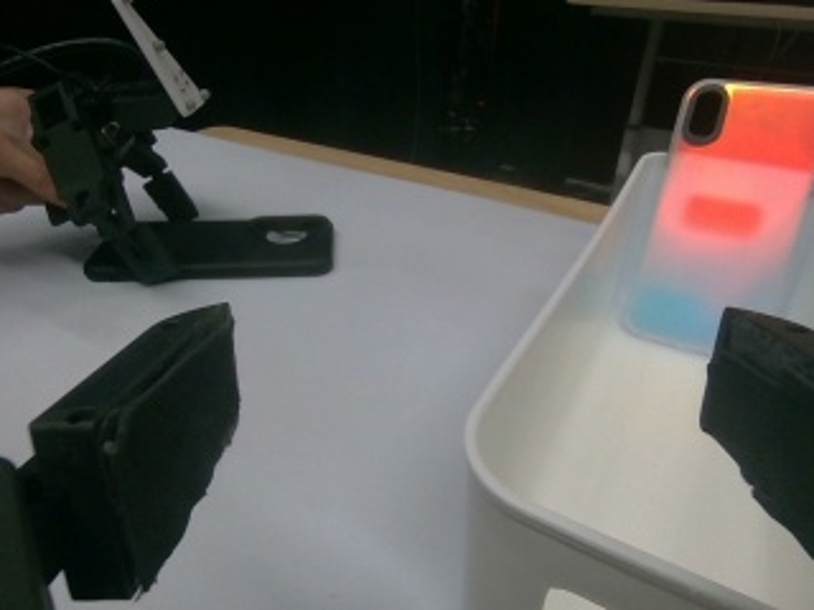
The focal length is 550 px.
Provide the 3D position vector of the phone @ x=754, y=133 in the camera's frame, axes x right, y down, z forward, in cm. (18.0, -9.0, 29.0)
